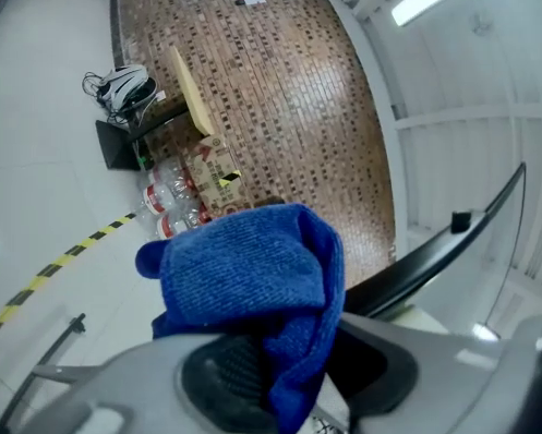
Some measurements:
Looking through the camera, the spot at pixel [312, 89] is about 135 cm away.
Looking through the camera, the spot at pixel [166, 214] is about 103 cm away.
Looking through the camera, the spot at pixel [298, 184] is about 154 cm away.
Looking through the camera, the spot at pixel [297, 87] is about 133 cm away.
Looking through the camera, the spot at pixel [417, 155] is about 154 cm away.
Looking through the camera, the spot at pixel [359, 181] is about 162 cm away.
